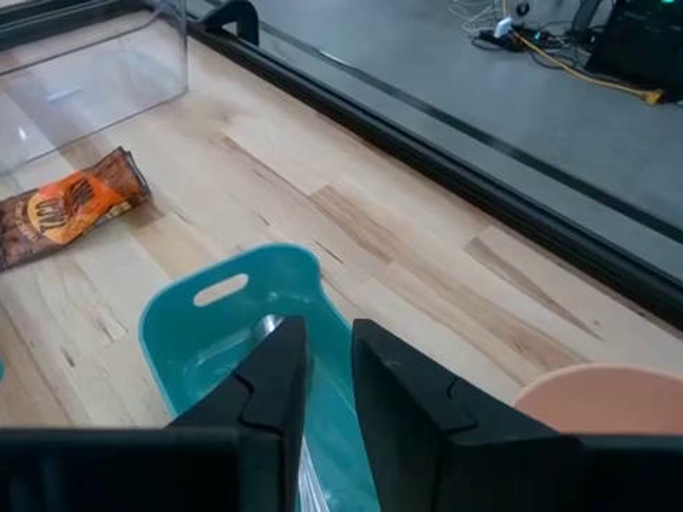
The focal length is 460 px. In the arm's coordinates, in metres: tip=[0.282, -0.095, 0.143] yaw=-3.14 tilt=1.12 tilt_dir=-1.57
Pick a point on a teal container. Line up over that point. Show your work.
Teal container: pixel (238, 320)
Where the gripper would land: below the image
Gap right in the image ≈ -0.041 m
Gap up in the image ≈ 0.105 m
Image right, in the arm's axes = (cos(yaw), sin(yaw)) = (cos(-3.14), sin(-3.14)) = (-1.000, -0.002)
Image up, in the arm's axes = (-sin(yaw), cos(yaw)) = (0.002, -1.000)
Move = gap right × image right + gap up × image up = -0.041 × (-1.000, -0.002) + 0.105 × (0.002, -1.000) = (0.041, -0.105) m
Goal = tip + move = (0.282, -0.095) + (0.041, -0.105) = (0.323, -0.200) m
Distance to move = √(0.041² + (-0.105)²) = 0.113 m
Lined up to begin with (within 0.02 m)? 0.113 ≥ 0.02, so no
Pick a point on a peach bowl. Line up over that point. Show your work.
Peach bowl: pixel (615, 406)
Where the gripper would land: below the image
Gap right in the image ≈ 0.135 m
Gap up in the image ≈ 0.031 m
Image right, in the arm's axes = (cos(yaw), sin(yaw)) = (cos(-3.14), sin(-3.14)) = (-1.000, -0.002)
Image up, in the arm's axes = (-sin(yaw), cos(yaw)) = (0.002, -1.000)
Move = gap right × image right + gap up × image up = 0.135 × (-1.000, -0.002) + 0.031 × (0.002, -1.000) = (-0.135, -0.031) m
Goal = tip + move = (0.282, -0.095) + (-0.135, -0.031) = (0.147, -0.126) m
Distance to move = √((-0.135)² + (-0.031)²) = 0.139 m
Lined up to begin with (within 0.02 m)? 0.139 ≥ 0.02, so no
